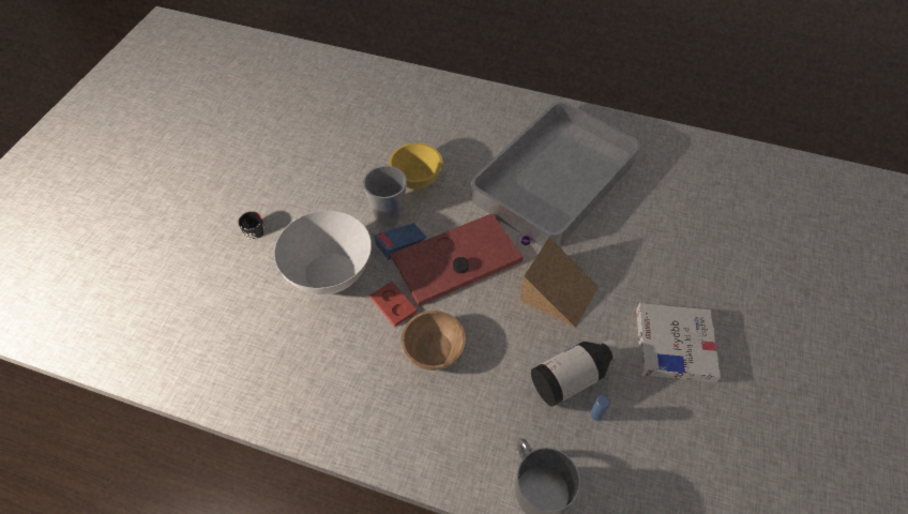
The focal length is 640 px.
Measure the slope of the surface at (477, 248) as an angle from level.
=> ~0 degrees
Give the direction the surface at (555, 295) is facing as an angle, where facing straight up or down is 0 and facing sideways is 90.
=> ~35 degrees
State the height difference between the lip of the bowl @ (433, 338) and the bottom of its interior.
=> ~0.03 m
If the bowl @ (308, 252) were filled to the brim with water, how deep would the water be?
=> ~0.07 m
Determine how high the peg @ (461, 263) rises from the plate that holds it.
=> ~0.01 m
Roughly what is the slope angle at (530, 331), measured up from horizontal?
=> ~0 degrees
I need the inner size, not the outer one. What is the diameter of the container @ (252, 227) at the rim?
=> ~0.04 m
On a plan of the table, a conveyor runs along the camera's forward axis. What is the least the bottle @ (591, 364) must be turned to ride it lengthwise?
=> ~60 degrees
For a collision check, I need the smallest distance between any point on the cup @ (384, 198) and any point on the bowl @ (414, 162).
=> ~0.02 m
